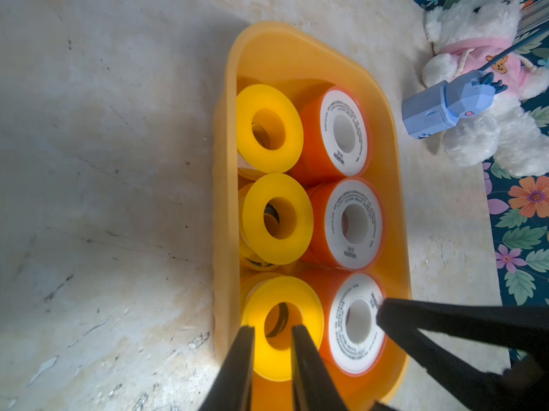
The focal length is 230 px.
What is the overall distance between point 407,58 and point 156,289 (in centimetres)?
47.3

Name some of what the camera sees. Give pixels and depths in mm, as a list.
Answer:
- storage box (391, 170): 204 mm

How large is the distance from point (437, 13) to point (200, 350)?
629 mm

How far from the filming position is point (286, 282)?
141mm

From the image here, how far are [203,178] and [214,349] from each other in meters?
0.118

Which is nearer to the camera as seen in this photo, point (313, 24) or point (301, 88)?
point (301, 88)

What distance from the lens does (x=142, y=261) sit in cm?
15.2

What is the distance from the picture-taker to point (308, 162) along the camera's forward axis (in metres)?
0.185

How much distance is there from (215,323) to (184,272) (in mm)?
41

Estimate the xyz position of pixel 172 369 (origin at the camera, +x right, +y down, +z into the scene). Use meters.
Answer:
(-0.068, 0.103, 0.154)

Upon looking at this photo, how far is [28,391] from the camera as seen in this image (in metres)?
0.119

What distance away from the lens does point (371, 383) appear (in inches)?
6.50

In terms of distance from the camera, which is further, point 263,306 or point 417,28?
point 417,28

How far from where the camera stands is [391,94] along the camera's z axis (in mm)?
343

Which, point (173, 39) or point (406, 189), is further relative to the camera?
point (406, 189)

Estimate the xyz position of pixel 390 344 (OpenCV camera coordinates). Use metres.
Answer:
(0.094, 0.106, 0.185)

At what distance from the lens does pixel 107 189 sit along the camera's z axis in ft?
0.478

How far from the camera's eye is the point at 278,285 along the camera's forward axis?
0.138 m
